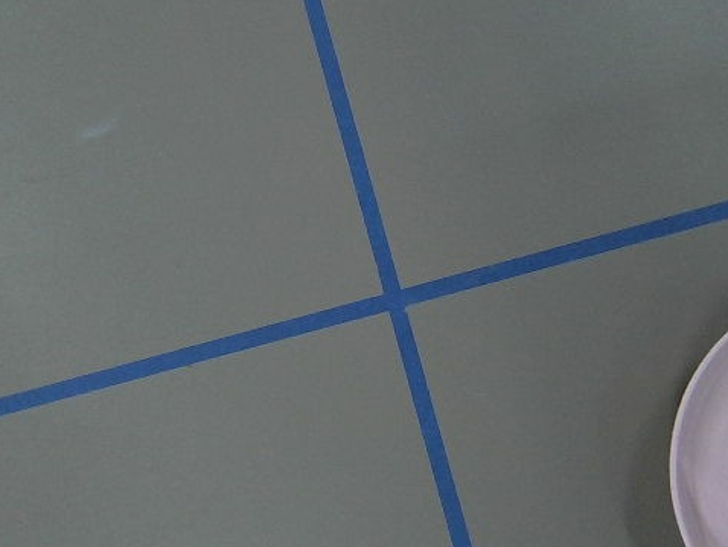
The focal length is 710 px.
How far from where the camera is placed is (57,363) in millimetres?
411

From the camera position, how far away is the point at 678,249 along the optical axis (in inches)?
16.07

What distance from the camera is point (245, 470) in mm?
400

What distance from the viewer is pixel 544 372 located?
0.402m

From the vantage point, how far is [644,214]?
1.349 ft

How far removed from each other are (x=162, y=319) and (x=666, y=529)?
31.1 cm

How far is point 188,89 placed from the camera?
429mm

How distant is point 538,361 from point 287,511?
16.7 cm

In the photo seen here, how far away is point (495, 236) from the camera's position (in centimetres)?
41.2

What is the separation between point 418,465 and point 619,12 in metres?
0.292

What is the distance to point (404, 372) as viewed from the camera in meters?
0.404

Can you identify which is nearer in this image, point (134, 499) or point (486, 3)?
point (134, 499)

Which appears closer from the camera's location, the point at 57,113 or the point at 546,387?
the point at 546,387

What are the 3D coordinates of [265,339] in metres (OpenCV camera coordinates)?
(-0.057, 0.038, 0.409)

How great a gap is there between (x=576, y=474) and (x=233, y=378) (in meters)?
0.203

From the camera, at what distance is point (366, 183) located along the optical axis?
0.419m

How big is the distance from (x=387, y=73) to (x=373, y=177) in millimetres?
63

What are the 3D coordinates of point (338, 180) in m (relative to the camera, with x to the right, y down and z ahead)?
(-0.015, -0.055, 0.419)

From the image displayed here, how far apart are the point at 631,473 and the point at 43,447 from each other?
33.6 centimetres

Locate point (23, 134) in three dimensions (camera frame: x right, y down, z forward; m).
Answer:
(-0.204, -0.083, 0.429)
